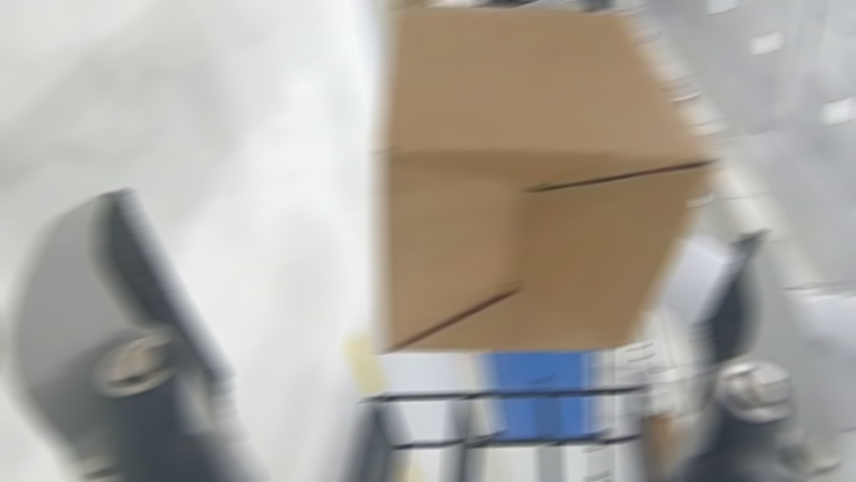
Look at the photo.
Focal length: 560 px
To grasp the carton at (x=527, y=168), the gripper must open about 0.08 metres.
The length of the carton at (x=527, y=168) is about 0.11 metres.
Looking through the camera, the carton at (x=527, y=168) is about 0.13 metres away.
